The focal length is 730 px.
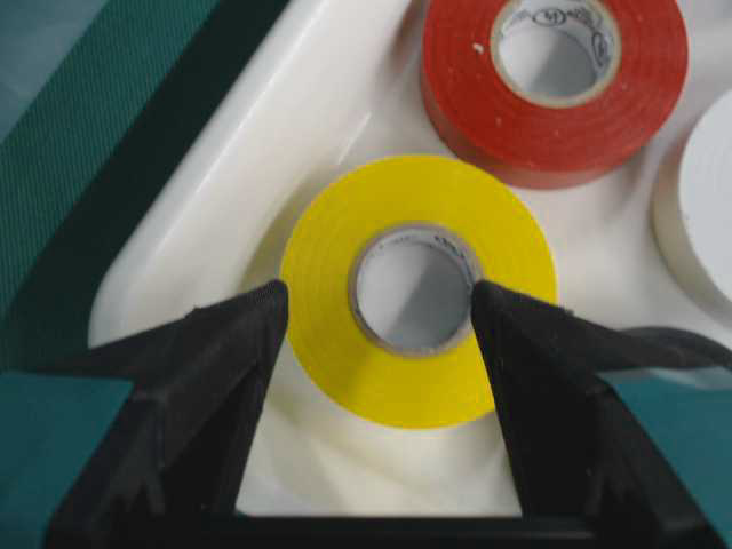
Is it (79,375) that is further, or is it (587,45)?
(587,45)

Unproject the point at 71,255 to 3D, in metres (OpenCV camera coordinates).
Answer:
(-0.085, -0.004, 0.220)

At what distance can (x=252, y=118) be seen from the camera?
0.178m

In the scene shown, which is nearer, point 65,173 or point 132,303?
point 132,303

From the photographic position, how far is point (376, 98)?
224 millimetres

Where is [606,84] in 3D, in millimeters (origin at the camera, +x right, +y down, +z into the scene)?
(72, -53, 207)

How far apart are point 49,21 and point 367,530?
0.698ft

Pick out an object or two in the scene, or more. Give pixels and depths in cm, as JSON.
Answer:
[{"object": "yellow roll", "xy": [344, 333], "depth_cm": 19.2}]

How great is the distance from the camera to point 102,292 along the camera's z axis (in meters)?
0.171

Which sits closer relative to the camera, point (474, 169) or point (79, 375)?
point (79, 375)

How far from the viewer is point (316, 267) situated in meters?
0.195

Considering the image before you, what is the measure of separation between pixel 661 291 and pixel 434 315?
2.67 inches

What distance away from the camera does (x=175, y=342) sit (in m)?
0.103

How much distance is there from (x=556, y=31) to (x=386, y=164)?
0.075 m

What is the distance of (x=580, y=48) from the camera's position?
22.5 centimetres

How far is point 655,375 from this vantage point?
8.7 centimetres

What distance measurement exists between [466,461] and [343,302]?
2.34 inches

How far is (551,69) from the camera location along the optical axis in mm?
224
